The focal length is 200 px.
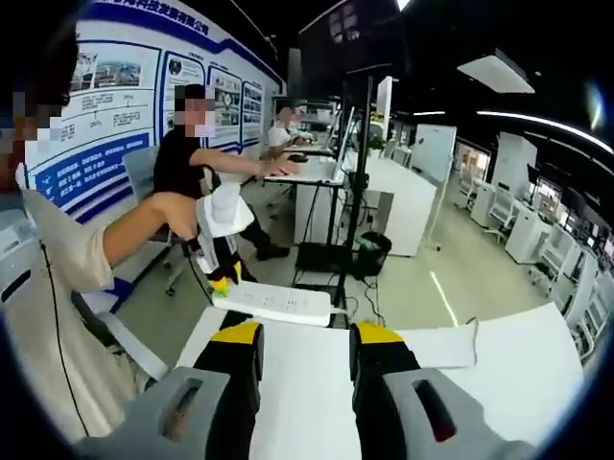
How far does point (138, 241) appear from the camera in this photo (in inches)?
11.15

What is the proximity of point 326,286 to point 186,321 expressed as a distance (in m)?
0.995

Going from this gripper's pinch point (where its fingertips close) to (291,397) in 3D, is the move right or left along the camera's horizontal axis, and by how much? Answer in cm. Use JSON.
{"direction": "left", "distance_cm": 3.3}

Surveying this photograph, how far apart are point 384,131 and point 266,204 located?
79.06 inches

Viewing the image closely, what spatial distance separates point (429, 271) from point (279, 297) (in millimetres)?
1743

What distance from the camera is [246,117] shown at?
2943mm

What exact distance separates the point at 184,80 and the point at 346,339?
7.522 feet

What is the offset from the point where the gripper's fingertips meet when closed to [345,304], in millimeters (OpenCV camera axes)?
(234, 389, 1069)

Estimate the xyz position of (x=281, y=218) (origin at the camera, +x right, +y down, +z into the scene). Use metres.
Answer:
(-0.300, -0.172, 2.415)

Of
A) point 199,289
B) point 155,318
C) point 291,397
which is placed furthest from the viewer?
point 199,289

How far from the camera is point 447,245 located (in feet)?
6.726

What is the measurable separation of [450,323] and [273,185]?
11.125ft

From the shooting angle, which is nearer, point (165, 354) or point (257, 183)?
point (165, 354)

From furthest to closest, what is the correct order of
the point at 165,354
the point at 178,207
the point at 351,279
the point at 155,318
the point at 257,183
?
1. the point at 257,183
2. the point at 351,279
3. the point at 155,318
4. the point at 165,354
5. the point at 178,207

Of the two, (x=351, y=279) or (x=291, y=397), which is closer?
(x=291, y=397)

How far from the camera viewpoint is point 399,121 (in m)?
4.632

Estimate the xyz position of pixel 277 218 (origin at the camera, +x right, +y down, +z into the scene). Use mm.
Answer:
(-349, -185, 2430)

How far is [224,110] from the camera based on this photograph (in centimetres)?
219.6

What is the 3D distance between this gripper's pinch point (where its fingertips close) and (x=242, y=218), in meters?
0.208

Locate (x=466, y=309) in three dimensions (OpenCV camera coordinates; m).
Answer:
(1.316, 0.624, 1.186)

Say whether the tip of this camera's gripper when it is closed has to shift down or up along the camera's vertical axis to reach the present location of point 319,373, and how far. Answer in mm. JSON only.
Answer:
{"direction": "down", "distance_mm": 155}

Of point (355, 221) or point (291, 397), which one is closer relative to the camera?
point (291, 397)

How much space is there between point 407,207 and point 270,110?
13.384 ft

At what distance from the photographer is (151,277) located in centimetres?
131.5

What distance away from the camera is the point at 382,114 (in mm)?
2403

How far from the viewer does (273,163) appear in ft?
2.338

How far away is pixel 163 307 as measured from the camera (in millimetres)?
1105
